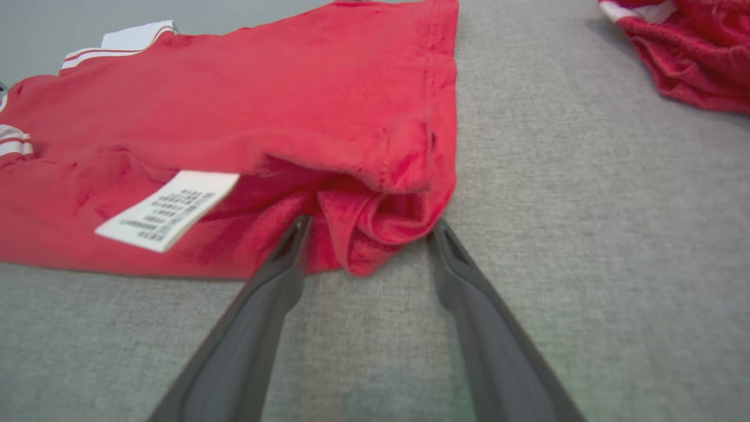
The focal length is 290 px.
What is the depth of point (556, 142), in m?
0.121
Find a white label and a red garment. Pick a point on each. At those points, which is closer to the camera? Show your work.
White label: at (149, 226), depth ≈ 7.5 cm
Red garment: at (303, 103), depth ≈ 16.3 cm
Compare the depths: 7.5 < 16.3
Closer to the camera: white label
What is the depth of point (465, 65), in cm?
16.4
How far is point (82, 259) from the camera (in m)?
0.120
